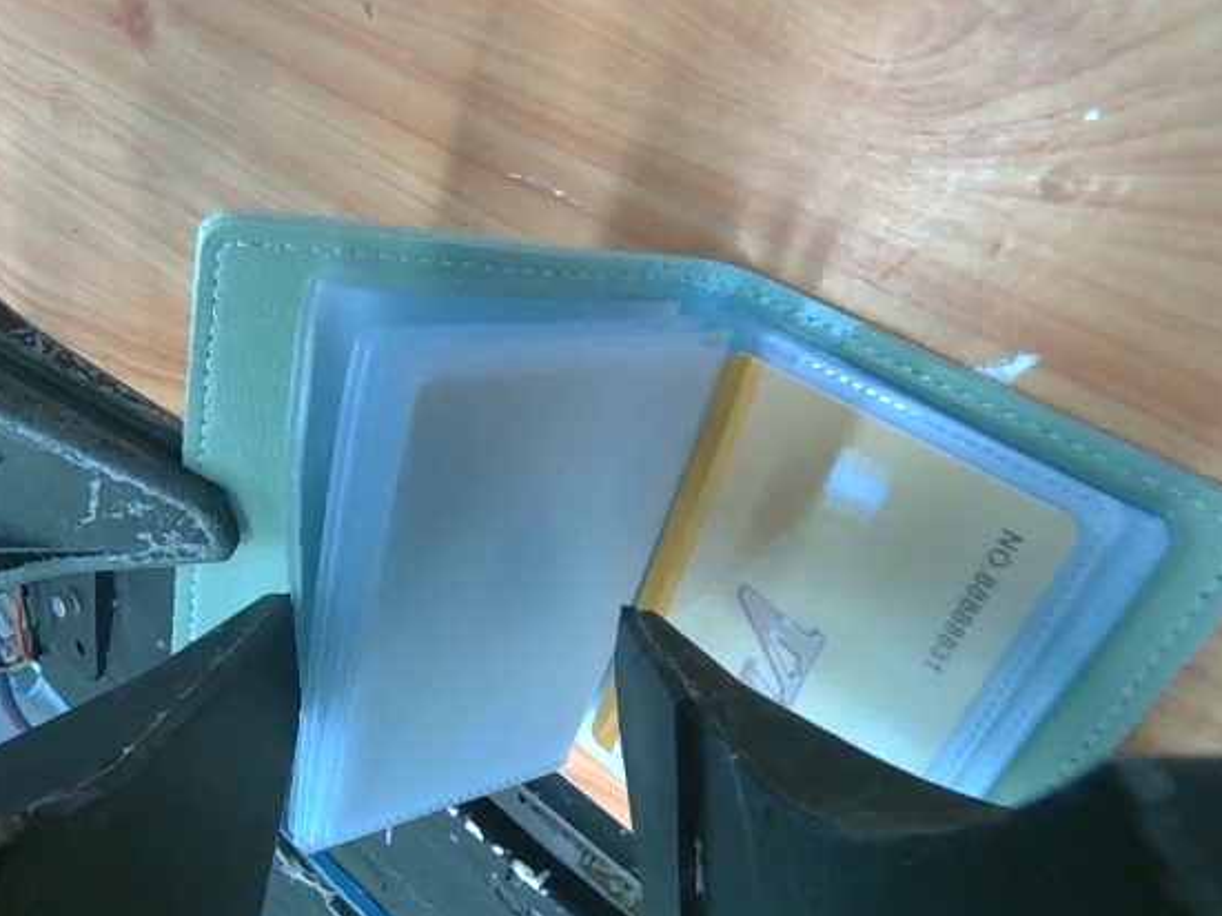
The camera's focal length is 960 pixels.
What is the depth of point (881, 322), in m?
0.14
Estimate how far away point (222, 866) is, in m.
0.10
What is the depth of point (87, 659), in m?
0.36
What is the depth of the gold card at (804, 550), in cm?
14.3
